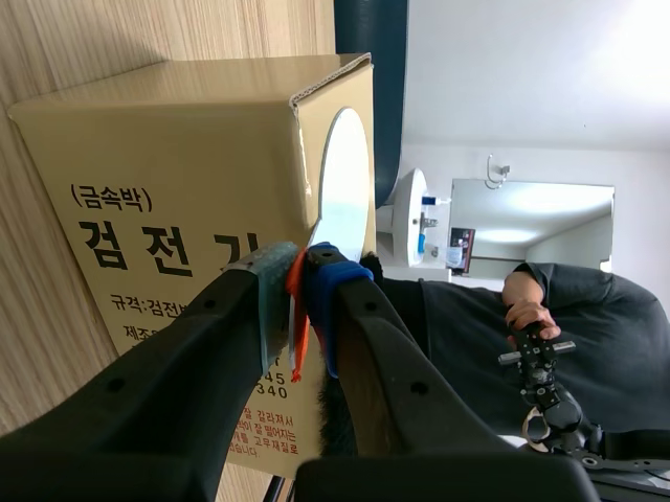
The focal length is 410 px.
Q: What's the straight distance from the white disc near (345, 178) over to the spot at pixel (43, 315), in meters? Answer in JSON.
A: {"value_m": 0.124}
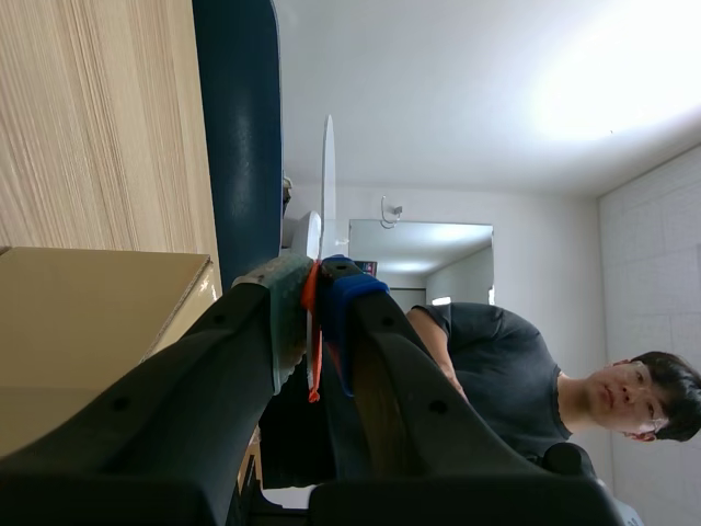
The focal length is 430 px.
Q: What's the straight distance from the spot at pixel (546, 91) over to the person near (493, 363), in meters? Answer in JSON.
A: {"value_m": 1.119}
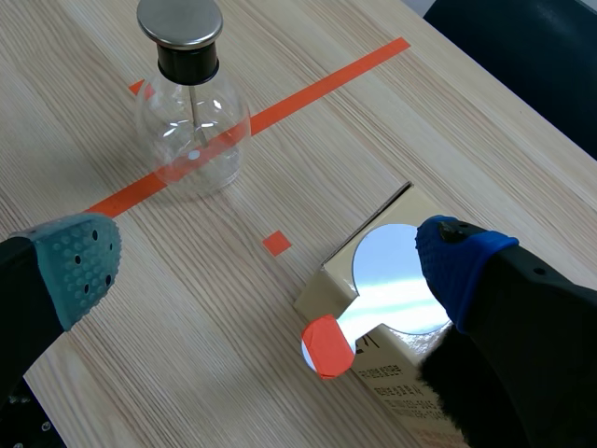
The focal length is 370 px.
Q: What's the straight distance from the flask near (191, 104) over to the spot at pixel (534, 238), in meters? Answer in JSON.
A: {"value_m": 0.359}
